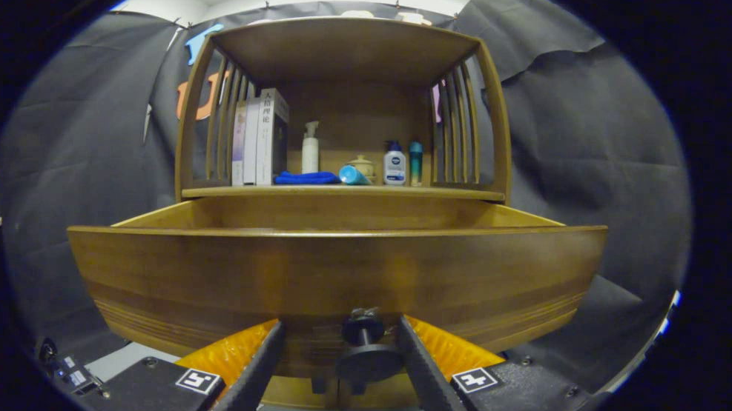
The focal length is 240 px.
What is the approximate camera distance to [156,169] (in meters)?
0.832

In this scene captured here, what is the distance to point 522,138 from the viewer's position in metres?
0.830

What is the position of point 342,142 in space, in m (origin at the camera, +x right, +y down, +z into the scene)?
(-0.065, -0.211, 0.671)

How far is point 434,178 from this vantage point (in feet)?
2.263

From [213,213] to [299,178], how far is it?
223mm

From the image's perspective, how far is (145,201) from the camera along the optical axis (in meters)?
0.803

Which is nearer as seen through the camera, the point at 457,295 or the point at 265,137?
the point at 457,295

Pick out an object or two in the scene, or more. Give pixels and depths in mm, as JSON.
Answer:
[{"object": "white book", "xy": [273, 134], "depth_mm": 506}, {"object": "white bottle", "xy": [393, 164], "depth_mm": 655}]

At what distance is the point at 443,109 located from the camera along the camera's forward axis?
58.7 cm

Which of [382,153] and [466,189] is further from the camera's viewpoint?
[382,153]

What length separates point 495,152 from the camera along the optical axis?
15.23 inches

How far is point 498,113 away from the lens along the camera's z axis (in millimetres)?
361

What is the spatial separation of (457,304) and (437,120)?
0.647m

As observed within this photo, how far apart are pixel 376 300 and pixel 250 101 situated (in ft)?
1.887

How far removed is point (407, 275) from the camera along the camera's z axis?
137 mm

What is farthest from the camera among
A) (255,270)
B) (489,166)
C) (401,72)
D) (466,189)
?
(489,166)

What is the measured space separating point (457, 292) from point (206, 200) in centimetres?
39.7

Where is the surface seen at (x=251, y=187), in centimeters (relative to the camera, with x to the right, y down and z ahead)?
(-16.8, -3.3, 32.5)
